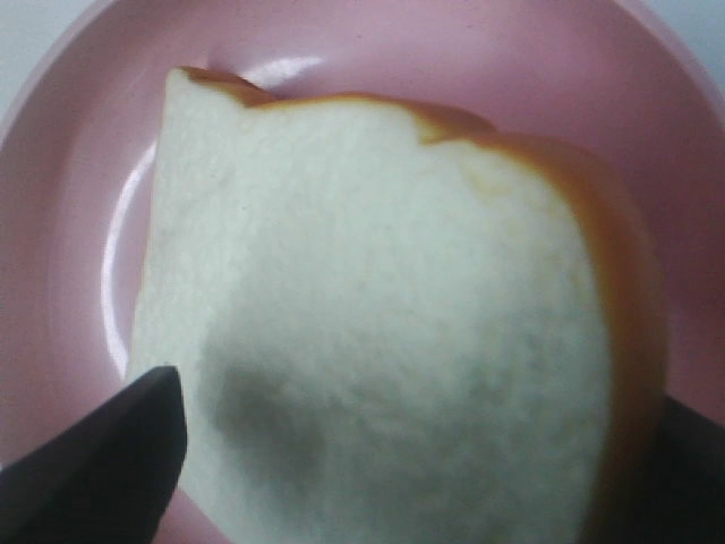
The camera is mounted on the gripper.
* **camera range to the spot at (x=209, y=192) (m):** 0.130
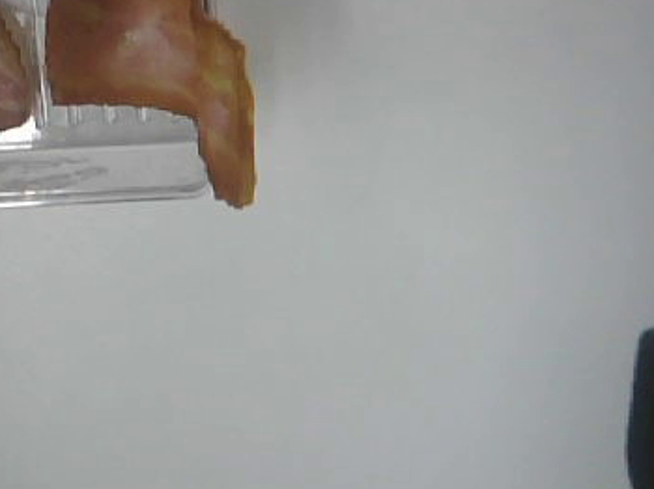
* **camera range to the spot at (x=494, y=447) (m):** 0.327
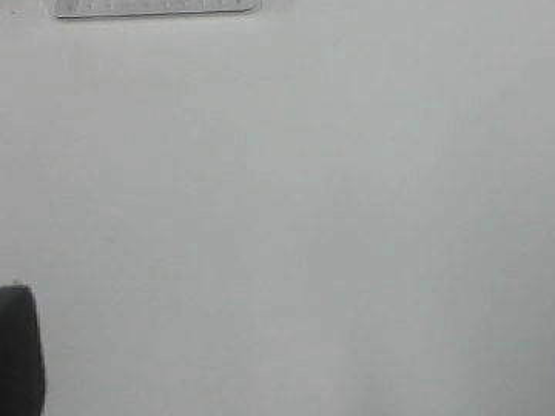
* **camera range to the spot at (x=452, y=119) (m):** 0.394
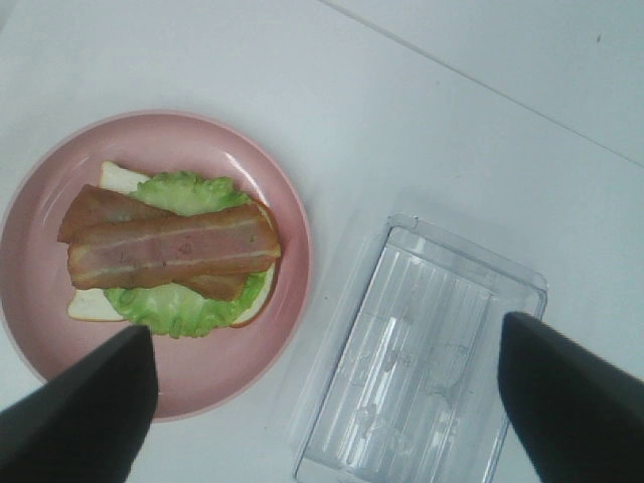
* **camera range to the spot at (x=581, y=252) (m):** 0.435
